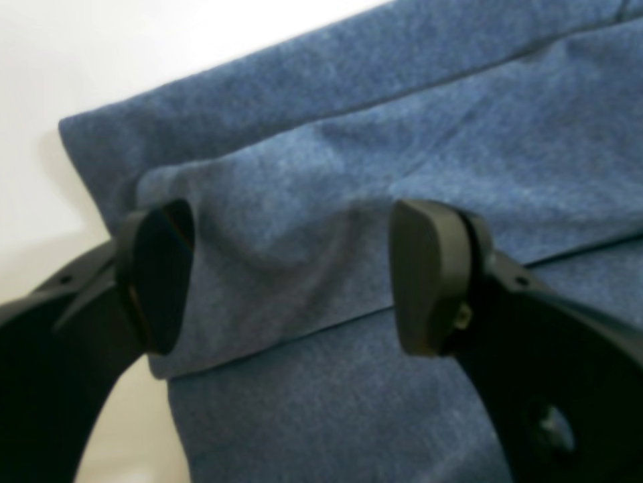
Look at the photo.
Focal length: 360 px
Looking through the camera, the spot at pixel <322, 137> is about 14 cm away.
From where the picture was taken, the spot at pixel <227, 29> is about 14 cm away.
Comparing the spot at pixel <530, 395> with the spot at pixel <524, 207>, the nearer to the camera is the spot at pixel <530, 395>.
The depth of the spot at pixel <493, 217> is 14 cm.
